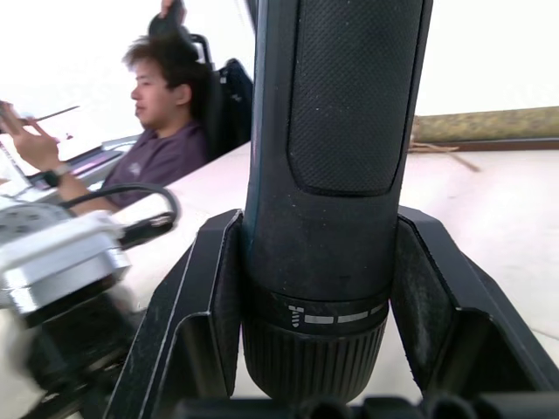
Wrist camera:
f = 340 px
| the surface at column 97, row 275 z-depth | 11.6 cm. |
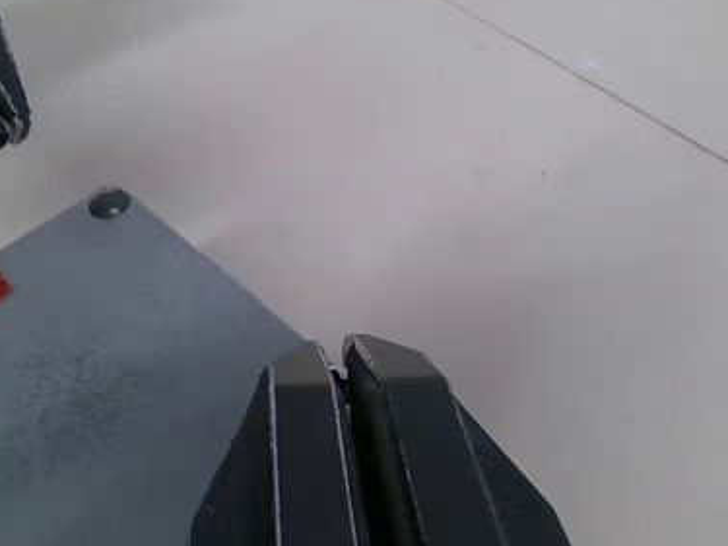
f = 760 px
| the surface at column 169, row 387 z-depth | 11.6 cm. |
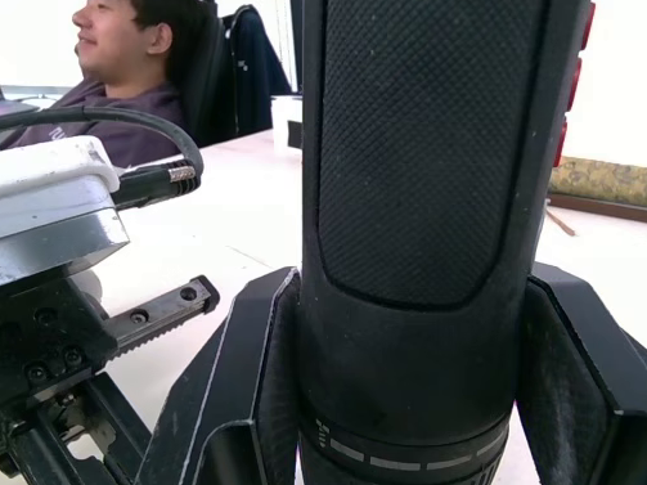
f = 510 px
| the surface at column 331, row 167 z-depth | 6.7 cm. |
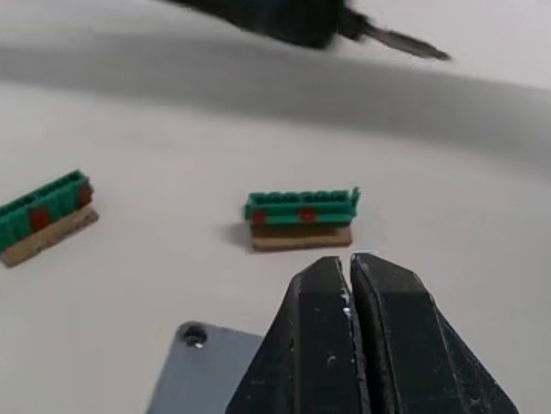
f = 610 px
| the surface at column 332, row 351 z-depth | 6.8 cm. |
